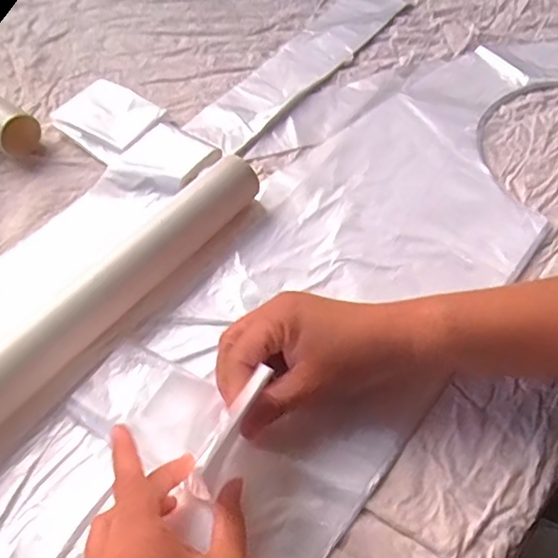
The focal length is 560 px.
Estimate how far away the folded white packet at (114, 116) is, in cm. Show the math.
Endpoints: (50, 118), (164, 110)
Actual span ≈ 10.4 cm
Span in the image = sqrt((164 - 50)^2 + (118 - 110)^2) = 114 px
Distance = focal length * actual span / span in the image = 560 * 10.4 / 114 = 51.1 cm
